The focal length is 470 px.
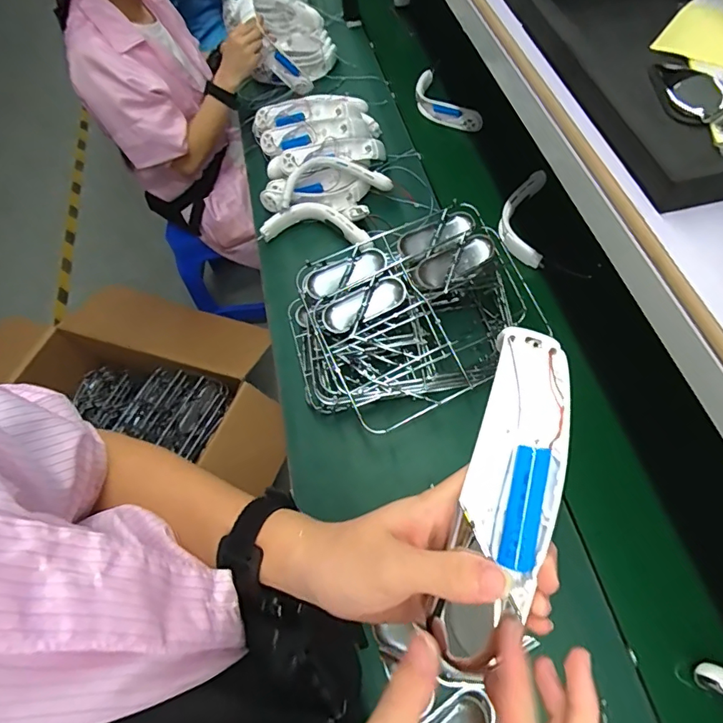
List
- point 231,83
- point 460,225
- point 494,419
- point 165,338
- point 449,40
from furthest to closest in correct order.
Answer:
point 165,338 > point 449,40 > point 231,83 > point 460,225 > point 494,419

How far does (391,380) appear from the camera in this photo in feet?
2.42

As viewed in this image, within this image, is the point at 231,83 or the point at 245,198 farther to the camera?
the point at 245,198

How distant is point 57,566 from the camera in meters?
0.21

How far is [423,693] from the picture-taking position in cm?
23.9

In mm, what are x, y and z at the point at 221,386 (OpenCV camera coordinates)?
(-343, 57, 1216)

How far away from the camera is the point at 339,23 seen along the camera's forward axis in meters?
1.29

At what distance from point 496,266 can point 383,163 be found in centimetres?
43.7

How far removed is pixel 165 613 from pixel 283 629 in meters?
0.10

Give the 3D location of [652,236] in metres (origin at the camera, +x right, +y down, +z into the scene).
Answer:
(0.233, -0.100, 0.352)

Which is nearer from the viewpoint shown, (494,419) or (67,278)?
(494,419)

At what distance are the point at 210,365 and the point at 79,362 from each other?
41.9cm

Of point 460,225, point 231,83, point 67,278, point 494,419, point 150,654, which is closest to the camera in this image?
point 150,654

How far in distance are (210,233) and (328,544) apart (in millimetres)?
1079

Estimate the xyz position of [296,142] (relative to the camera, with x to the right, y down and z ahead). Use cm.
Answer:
(-13.5, -46.2, 97.0)

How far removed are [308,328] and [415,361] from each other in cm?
19.6

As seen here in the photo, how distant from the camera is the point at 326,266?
2.556 ft

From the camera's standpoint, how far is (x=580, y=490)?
794 millimetres

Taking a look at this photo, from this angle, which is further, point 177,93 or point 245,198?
point 245,198

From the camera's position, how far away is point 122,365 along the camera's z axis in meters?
1.47

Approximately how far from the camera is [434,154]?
1138 millimetres

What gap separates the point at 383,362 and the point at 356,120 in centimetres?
55.5

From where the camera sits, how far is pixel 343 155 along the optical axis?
0.94 meters
